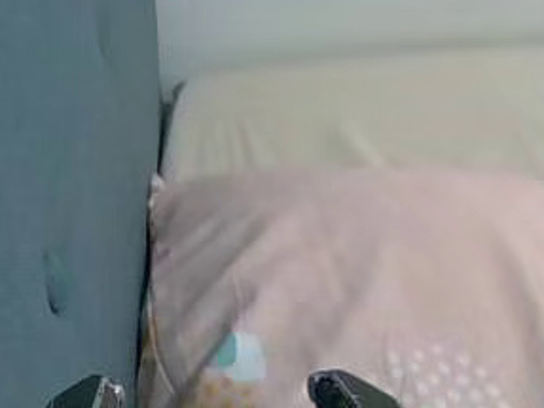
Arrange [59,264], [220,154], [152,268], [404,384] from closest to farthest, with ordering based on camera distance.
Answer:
1. [59,264]
2. [404,384]
3. [152,268]
4. [220,154]

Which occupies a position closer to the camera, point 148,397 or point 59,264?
point 59,264

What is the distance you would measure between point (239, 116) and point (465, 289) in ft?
1.462

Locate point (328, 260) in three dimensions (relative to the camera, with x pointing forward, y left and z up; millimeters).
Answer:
(486, -34, -36)

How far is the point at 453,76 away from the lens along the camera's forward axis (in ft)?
3.020

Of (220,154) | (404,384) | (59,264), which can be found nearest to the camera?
(59,264)

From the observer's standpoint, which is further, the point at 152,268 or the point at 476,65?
the point at 476,65

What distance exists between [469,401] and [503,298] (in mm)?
88

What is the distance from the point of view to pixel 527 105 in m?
0.881

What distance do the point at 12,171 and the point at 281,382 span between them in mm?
222

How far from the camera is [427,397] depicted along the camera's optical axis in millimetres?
396

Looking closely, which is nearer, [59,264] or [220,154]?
[59,264]

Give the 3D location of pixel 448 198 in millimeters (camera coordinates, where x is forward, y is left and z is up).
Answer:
(551, -118, 3)

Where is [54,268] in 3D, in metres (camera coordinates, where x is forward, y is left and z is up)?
(0.267, 0.078, -0.023)

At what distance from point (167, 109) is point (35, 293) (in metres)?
0.704

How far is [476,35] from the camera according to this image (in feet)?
3.182

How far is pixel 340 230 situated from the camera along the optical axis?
51.1 centimetres

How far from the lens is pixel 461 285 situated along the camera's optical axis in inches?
18.48

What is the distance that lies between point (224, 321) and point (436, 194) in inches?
7.50

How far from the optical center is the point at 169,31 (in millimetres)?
908

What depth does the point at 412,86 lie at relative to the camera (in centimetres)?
90.4

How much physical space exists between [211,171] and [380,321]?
0.382 meters

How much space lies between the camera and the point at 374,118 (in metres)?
0.857
